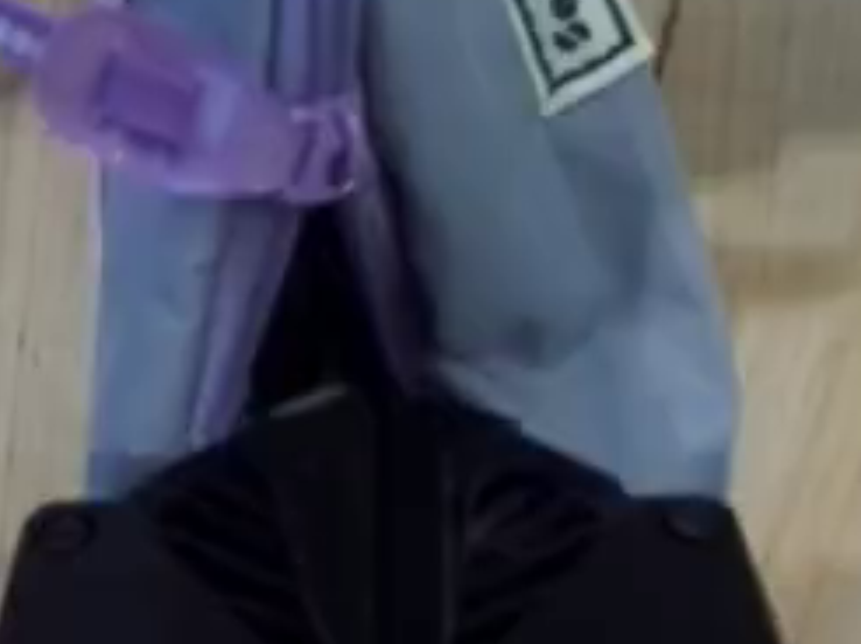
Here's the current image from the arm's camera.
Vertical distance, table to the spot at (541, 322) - 8.3 cm
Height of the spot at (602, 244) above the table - 7.8 cm
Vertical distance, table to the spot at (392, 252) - 8.2 cm
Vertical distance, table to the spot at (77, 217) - 0.0 cm
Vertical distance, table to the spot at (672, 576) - 14.4 cm
